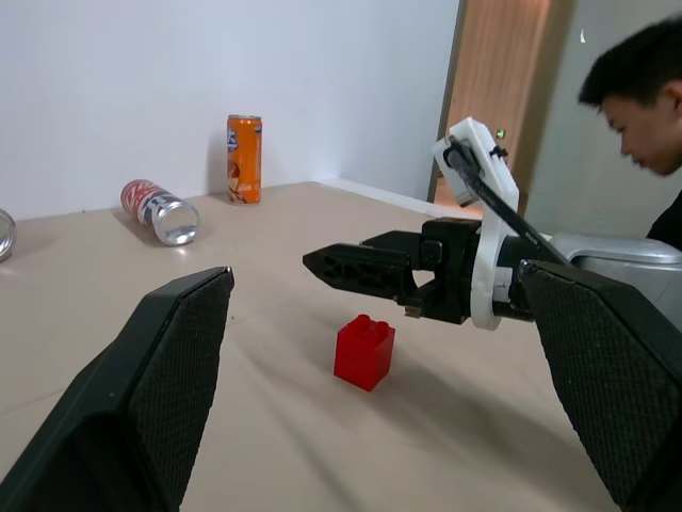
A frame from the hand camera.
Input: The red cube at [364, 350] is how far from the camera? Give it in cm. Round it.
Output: The depth is 29 centimeters.
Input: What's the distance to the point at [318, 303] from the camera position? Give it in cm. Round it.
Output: The depth is 42 centimeters.
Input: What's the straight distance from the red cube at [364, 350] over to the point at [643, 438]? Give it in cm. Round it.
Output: Just about 23 centimeters.
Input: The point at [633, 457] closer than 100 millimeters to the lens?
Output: yes
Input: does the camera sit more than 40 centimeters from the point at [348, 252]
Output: no
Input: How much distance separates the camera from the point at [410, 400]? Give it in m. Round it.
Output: Estimated at 0.30 meters.
